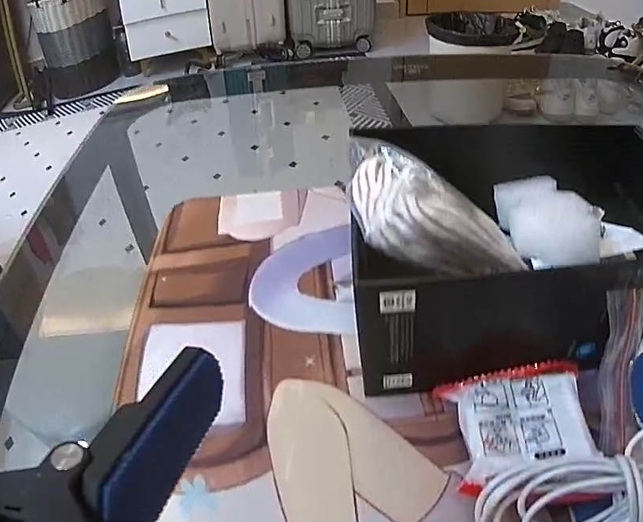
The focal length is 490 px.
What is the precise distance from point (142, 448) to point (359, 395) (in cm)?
14.8

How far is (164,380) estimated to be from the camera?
0.100 metres

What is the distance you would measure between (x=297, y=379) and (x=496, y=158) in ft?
0.523

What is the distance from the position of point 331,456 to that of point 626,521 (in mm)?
121

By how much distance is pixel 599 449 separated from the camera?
0.162 metres

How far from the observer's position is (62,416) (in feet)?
0.723

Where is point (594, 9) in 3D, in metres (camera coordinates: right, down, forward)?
(1.298, -1.234, 1.883)

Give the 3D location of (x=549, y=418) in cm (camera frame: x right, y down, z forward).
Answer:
(8.5, 6.4, 16.9)

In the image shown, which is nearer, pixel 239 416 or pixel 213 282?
pixel 239 416

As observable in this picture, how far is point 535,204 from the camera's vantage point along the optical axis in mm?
225

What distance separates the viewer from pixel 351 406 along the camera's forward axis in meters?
0.214

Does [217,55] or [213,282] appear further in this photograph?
[217,55]

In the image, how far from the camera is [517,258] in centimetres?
19.0

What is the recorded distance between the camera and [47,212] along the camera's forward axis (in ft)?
1.187

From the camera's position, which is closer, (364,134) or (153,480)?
(153,480)

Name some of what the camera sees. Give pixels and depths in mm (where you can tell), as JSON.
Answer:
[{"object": "printed mat", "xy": [238, 283], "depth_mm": 278}, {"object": "loose white charging cable", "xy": [578, 497]}, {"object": "white foam wad", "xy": [550, 221], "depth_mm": 211}, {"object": "black box", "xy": [510, 316], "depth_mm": 177}, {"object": "glass table", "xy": [56, 188]}]

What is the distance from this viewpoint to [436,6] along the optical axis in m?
2.160

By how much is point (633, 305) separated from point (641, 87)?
469mm
